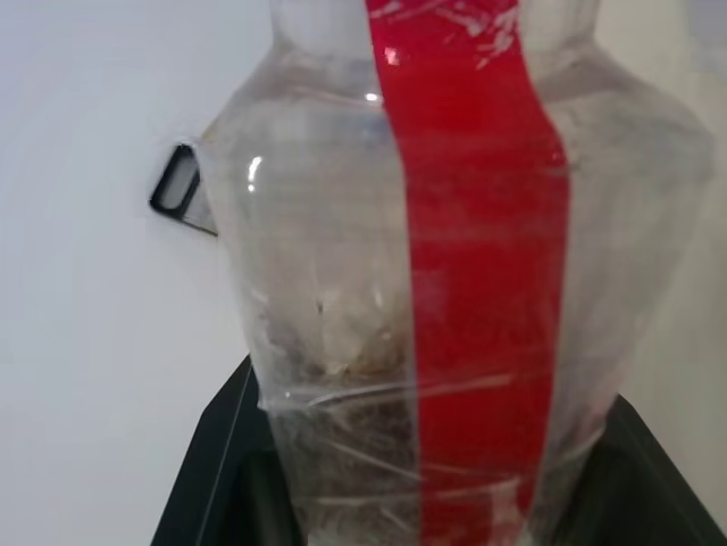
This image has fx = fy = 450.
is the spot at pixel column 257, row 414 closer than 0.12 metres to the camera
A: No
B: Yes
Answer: B
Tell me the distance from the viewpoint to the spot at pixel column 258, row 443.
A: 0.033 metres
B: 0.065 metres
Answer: B
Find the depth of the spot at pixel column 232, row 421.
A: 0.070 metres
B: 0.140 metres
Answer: A
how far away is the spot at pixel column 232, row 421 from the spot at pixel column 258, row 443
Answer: 0.007 metres
